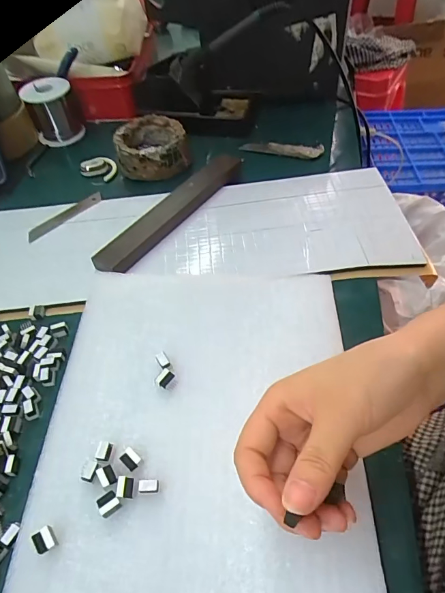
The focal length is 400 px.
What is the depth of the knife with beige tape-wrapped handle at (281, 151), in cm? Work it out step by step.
Edge pixels: (239, 148), (324, 152)
Physical span ≈ 10.6 cm
Apparent span = sqrt((324 - 239)^2 + (152 - 148)^2) = 85 px
Depth = focal length * physical span / apparent span = 400 * 10.6 / 85 = 49.9 cm
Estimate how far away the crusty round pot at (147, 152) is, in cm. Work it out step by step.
Edge pixels: (114, 147), (188, 147)
Physical span ≈ 9.0 cm
Apparent span = 188 - 114 = 74 px
Depth = focal length * physical span / apparent span = 400 * 9.0 / 74 = 48.6 cm
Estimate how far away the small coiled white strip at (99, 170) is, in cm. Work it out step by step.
Edge pixels: (80, 163), (117, 173)
Physical span ≈ 4.7 cm
Apparent span = sqrt((117 - 80)^2 + (173 - 163)^2) = 38 px
Depth = focal length * physical span / apparent span = 400 * 4.7 / 38 = 49.5 cm
